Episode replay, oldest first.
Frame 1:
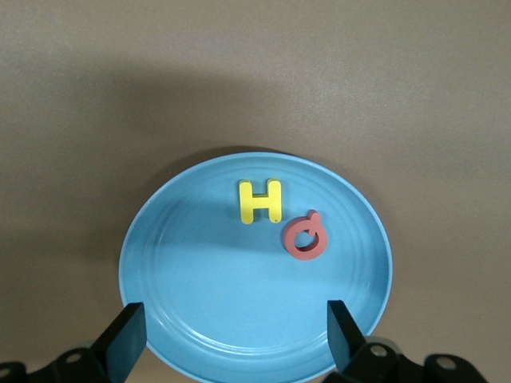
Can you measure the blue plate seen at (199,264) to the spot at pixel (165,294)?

0.036 m

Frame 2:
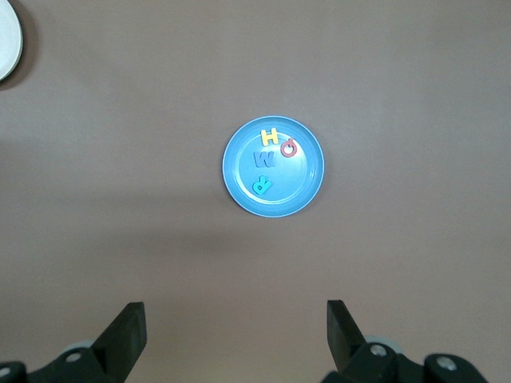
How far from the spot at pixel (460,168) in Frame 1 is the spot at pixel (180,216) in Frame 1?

0.211 m

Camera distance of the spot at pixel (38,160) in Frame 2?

0.630 m

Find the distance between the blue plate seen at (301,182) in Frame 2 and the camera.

0.621 m

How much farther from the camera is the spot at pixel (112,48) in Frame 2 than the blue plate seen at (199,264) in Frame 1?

0.365 m

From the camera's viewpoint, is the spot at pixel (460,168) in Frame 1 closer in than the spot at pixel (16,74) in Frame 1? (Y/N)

N

